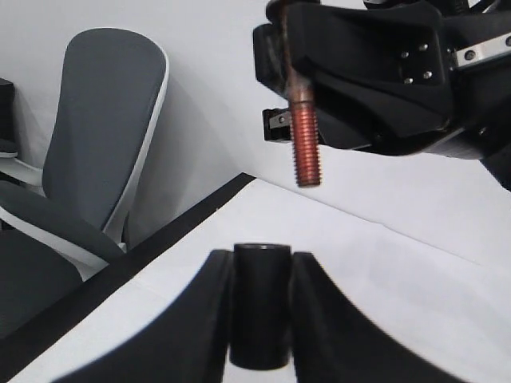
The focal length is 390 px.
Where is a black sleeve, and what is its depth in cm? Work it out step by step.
Pixel: (259, 318)
Opposite edges: (233, 305), (289, 308)
Span in pixels = √((289 − 233)² + (308 − 305)²) = 56 px
Physical span ≈ 1.5 cm
Depth = focal length × physical span / span in pixels = 390 × 1.5 / 56 = 10.4 cm
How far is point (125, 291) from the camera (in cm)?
51.3
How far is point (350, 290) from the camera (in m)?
0.58
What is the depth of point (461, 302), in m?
0.59
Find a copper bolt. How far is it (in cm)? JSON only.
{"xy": [304, 136], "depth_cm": 13.5}
